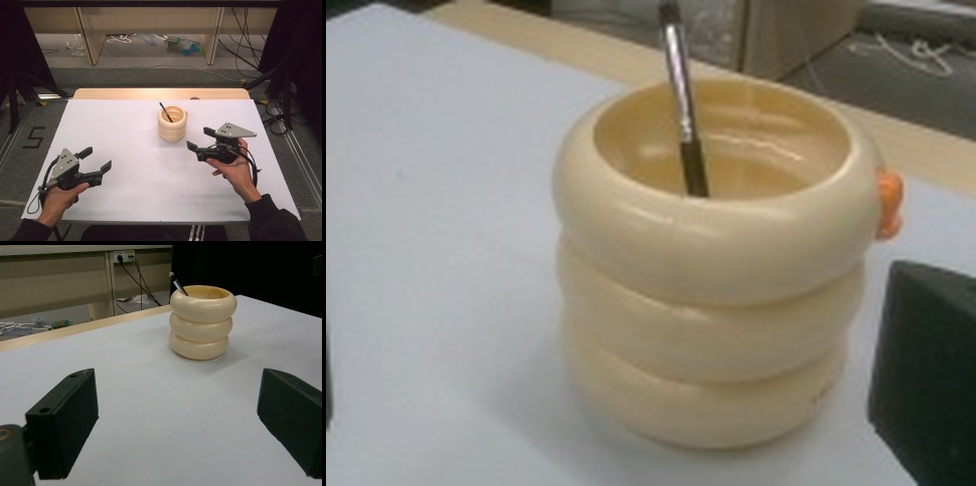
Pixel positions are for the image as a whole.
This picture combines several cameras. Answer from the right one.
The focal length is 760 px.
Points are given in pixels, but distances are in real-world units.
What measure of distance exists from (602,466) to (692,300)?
7.5 cm

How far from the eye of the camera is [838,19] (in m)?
2.061

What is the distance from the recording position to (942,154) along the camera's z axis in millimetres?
467

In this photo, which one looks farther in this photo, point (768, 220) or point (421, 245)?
point (421, 245)

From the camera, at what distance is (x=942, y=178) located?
1.453 feet

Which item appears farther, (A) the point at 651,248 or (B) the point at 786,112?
(B) the point at 786,112

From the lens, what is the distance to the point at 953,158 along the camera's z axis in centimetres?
46.3

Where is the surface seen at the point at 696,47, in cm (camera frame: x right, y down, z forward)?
(11.1, -52.0, 204.8)

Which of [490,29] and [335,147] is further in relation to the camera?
[490,29]

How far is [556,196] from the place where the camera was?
0.232m

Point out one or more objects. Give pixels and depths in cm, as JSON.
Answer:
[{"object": "holder", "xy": [716, 289], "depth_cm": 21.3}]

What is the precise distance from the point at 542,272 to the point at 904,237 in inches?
6.48

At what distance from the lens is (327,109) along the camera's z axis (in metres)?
0.449

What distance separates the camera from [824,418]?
0.276m

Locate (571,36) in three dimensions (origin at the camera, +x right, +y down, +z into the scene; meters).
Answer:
(-0.065, -0.164, 0.598)

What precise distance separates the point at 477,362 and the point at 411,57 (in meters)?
0.304

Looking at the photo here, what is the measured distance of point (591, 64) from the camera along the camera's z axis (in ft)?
1.817

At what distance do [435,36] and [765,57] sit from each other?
1386 mm
